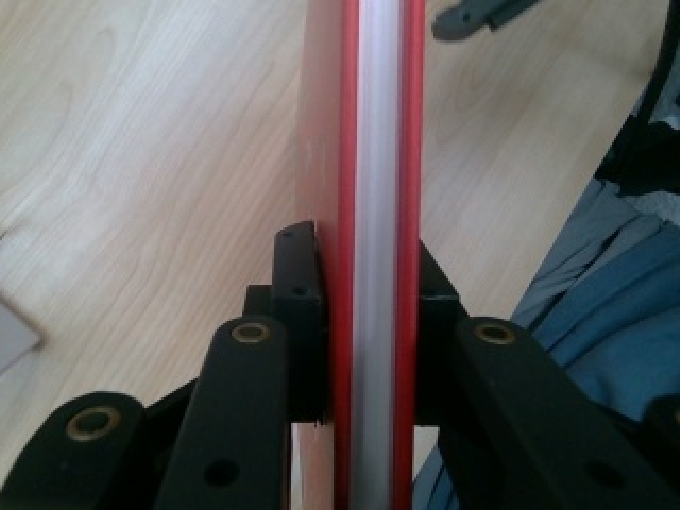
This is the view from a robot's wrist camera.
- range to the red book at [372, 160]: 7.1 cm.
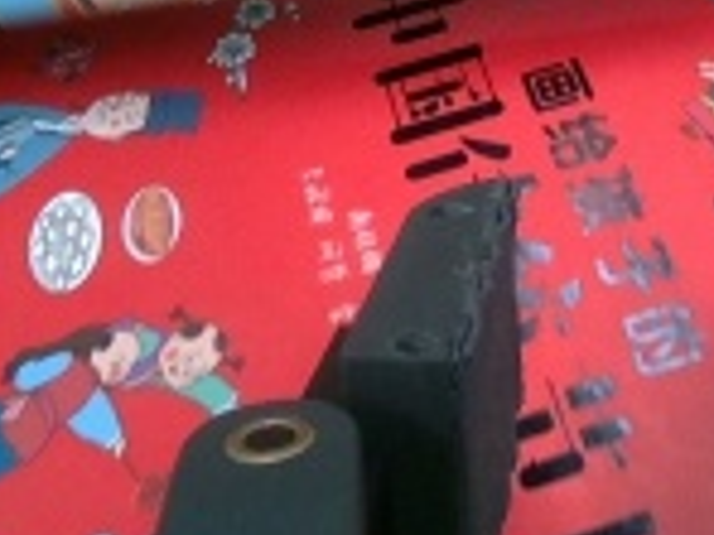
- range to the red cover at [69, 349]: 14.8 cm.
